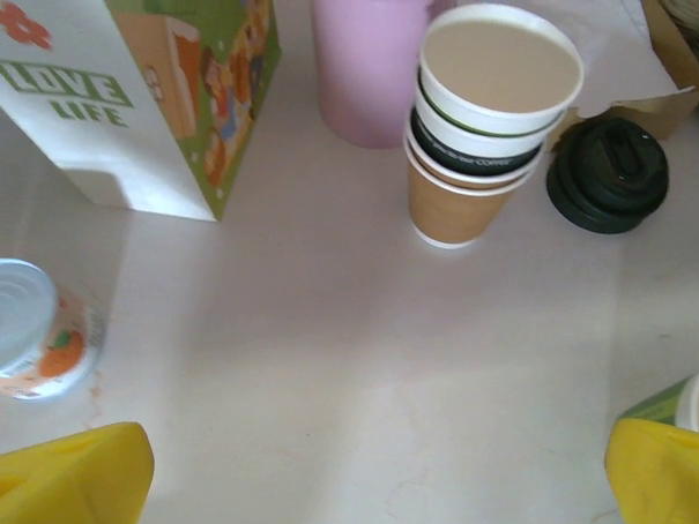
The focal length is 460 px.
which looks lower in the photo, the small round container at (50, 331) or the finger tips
the finger tips

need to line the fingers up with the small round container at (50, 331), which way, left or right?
left

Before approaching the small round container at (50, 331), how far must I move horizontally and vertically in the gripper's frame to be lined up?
18.9 centimeters to the left, 7.1 centimeters down

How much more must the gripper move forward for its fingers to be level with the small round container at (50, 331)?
15.2 centimeters

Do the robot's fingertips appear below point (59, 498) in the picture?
no

